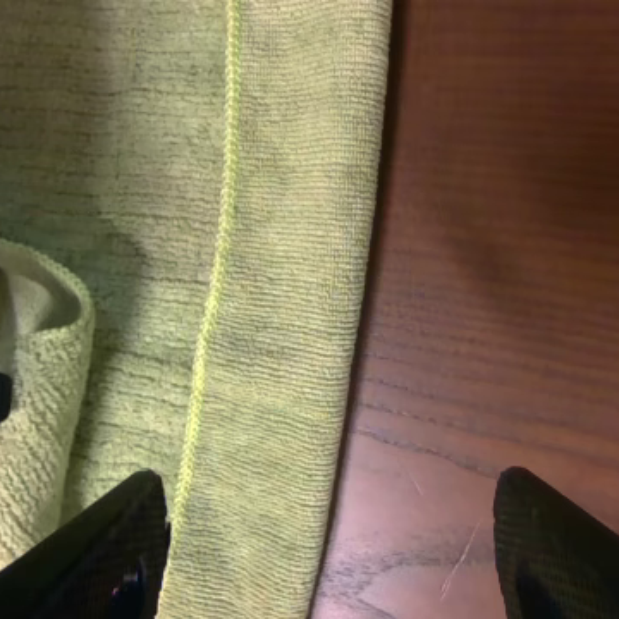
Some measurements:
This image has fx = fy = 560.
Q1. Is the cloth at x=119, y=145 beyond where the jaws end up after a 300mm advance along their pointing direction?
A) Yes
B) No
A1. B

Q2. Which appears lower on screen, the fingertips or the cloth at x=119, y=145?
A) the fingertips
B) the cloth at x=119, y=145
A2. A

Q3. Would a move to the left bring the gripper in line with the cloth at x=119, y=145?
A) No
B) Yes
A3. B

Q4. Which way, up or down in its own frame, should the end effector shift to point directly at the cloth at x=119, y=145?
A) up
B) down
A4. A

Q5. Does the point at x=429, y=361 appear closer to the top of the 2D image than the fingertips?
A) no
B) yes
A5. B

